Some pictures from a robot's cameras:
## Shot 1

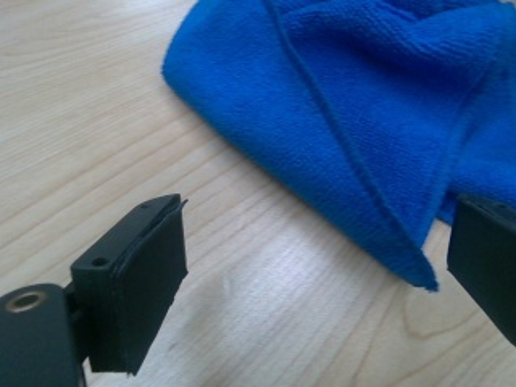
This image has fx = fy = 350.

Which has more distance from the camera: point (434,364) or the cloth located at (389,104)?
cloth located at (389,104)

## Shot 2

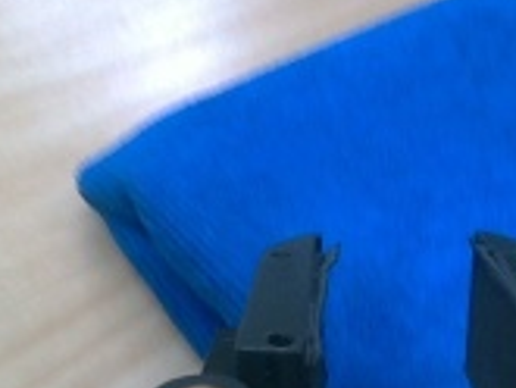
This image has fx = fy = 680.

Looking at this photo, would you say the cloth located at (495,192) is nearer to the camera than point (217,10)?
Yes

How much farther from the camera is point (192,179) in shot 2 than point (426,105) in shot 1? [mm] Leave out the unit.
29

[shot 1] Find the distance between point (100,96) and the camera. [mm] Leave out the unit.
178

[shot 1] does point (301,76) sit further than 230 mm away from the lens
No

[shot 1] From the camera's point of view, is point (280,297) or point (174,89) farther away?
point (174,89)

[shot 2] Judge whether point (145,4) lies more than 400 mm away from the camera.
No

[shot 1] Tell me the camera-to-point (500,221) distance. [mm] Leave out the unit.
74

